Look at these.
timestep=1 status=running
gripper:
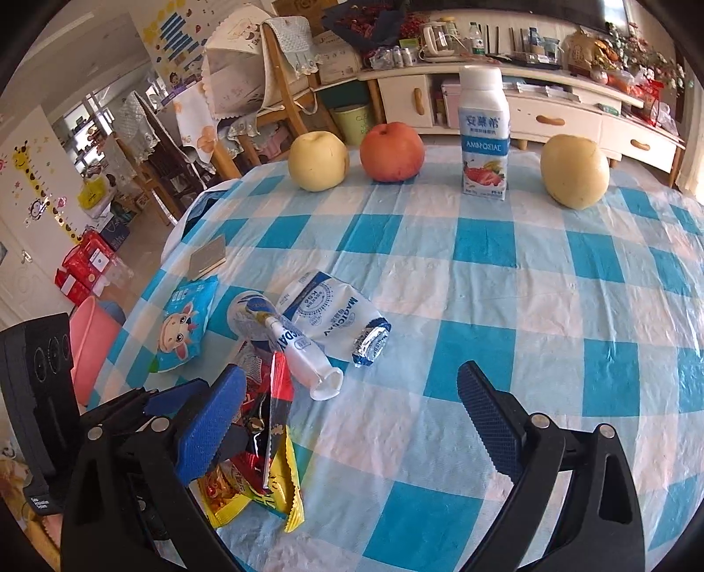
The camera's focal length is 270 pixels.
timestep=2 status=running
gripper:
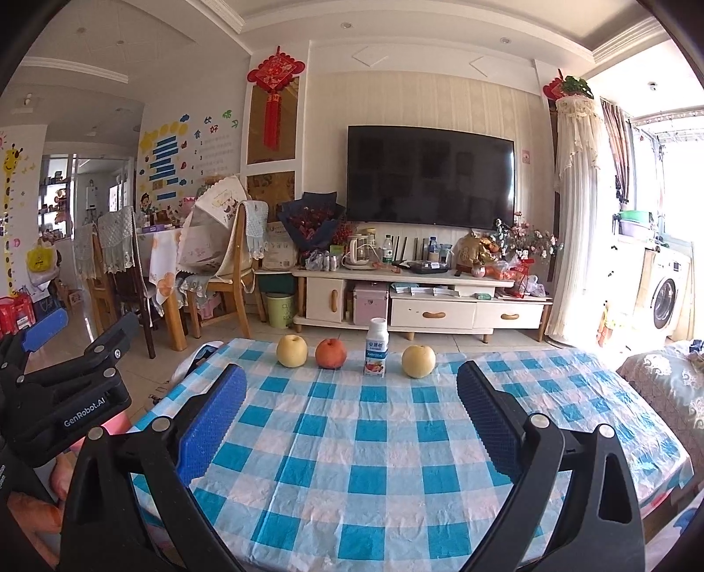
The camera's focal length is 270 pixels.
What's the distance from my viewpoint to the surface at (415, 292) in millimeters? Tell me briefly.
Approximately 1691 mm.
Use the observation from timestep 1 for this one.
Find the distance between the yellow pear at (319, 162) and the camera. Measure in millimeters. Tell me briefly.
Close to 294 mm.
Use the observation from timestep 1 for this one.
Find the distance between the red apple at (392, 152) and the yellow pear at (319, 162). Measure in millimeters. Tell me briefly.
About 87 mm.
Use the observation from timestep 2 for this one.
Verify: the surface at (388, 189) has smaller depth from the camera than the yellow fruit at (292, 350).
no
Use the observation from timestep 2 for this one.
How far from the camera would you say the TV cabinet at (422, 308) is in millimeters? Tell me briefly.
Estimated at 1655 mm.
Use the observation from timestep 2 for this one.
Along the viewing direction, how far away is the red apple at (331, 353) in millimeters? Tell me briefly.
625 mm from the camera.
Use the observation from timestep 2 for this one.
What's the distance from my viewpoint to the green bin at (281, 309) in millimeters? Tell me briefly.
Estimated at 1854 mm.
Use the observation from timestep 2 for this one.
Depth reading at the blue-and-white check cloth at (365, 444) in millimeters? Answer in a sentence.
I'd estimate 405 mm.
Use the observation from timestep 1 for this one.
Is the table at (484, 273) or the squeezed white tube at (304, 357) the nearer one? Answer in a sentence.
The squeezed white tube is nearer the lens.
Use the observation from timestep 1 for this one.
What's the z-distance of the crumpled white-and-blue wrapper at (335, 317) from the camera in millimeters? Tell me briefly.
Looks like 181 mm.
